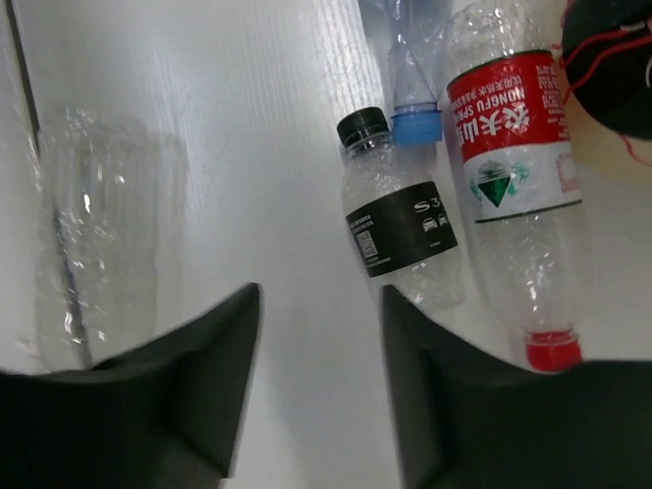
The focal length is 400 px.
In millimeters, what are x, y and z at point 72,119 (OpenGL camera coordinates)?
(-200, 93, -302)

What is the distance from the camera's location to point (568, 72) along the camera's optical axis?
0.234 metres

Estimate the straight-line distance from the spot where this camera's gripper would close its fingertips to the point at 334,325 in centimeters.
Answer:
15.3

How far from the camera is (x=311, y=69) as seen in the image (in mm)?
290

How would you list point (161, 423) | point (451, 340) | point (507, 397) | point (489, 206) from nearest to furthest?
point (507, 397) < point (161, 423) < point (451, 340) < point (489, 206)

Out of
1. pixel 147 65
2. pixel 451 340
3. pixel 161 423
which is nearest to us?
pixel 161 423

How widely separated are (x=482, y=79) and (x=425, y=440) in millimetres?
214

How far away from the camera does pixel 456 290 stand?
0.289 m

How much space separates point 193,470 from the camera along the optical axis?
7.9 centimetres

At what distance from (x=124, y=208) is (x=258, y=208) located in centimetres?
10.3

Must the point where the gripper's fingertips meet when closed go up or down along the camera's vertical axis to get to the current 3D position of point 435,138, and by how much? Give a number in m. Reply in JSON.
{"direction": "up", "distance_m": 0.085}

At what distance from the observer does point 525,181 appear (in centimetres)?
22.3

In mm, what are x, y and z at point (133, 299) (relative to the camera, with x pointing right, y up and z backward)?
(-154, -44, -305)

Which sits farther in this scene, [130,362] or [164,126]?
[164,126]

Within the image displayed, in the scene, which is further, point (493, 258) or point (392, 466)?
point (392, 466)

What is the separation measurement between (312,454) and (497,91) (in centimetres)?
28.1

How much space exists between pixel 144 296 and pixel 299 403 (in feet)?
0.470

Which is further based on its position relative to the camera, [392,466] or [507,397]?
[392,466]

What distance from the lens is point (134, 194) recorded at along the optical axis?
0.301 m

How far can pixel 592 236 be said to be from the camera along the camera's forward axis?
28.2 cm

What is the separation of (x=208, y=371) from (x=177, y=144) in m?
0.251

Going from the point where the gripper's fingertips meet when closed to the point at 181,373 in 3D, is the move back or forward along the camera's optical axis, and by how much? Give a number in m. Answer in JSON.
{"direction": "back", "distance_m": 0.077}

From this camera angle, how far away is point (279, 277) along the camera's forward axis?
297 millimetres

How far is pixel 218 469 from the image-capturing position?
0.311ft

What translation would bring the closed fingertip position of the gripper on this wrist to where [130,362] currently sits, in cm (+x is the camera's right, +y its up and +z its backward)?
(-3.3, -0.4, 7.3)

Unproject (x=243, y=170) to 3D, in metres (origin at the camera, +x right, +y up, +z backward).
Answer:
(-0.067, 0.052, -0.296)

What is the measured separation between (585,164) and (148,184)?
319 millimetres
